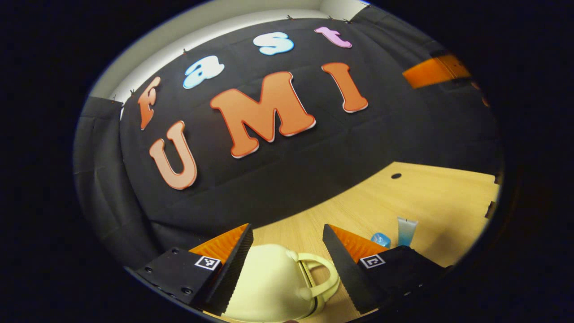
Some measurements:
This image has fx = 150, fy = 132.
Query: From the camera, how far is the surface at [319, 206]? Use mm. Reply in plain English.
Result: The surface at [319, 206] lies at roughly 675 mm from the camera.
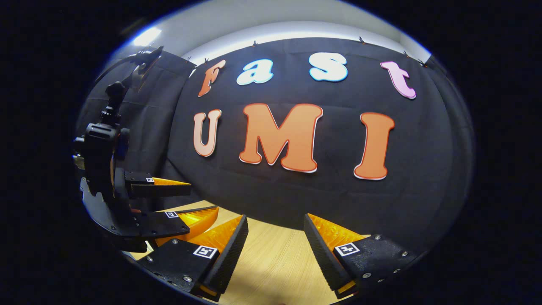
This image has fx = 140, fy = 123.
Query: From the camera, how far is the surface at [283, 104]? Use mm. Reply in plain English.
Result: The surface at [283, 104] lies at roughly 539 mm from the camera.
